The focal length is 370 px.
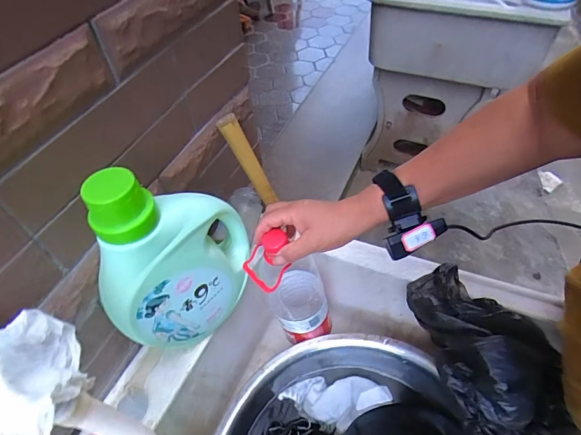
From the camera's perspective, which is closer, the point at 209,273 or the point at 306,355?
the point at 209,273

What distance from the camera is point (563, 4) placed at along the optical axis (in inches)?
39.50

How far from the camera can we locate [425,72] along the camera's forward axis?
1.288 meters

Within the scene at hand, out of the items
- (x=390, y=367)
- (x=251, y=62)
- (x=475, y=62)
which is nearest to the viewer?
(x=390, y=367)

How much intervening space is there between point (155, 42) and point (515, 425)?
595 mm

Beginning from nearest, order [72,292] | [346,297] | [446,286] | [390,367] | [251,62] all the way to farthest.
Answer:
1. [72,292]
2. [446,286]
3. [390,367]
4. [346,297]
5. [251,62]

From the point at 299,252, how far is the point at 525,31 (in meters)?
1.064

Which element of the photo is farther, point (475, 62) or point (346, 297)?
point (475, 62)

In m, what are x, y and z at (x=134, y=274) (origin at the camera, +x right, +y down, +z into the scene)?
(-0.156, 0.057, 0.373)

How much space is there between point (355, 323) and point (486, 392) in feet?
0.990

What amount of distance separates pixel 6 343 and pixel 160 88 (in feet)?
0.998

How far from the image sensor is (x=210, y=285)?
46.9 centimetres

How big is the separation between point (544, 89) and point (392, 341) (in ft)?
1.361

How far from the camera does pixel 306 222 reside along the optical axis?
43.2 cm

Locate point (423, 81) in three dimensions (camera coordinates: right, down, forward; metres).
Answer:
(0.498, -0.507, 1.395)

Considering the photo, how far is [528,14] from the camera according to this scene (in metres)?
1.040

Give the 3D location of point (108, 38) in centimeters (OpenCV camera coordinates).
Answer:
(-17.0, -16.8, 34.9)

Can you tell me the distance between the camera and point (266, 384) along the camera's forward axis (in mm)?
588

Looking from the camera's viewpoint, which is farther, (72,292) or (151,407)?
(151,407)

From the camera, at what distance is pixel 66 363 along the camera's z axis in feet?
0.988

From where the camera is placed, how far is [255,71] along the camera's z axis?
2372 millimetres

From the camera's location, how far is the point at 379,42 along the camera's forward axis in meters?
1.240

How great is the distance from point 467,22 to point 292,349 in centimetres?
104.0
